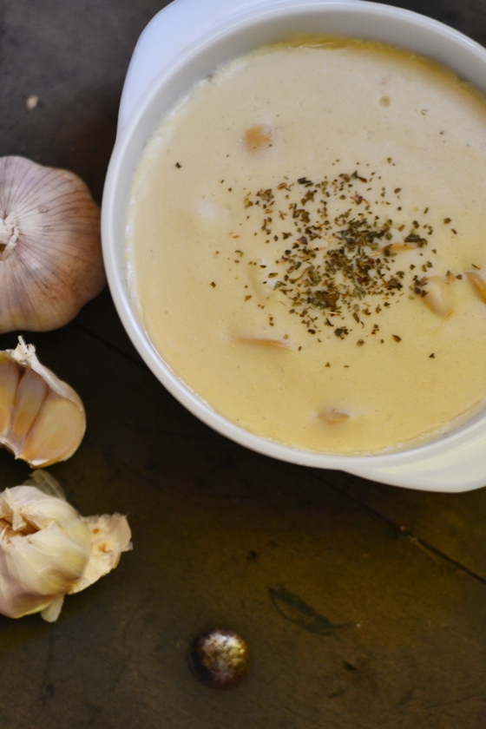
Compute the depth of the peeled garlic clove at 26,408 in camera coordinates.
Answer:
approx. 29.8 cm
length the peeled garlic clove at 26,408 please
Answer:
approx. 2.5 cm
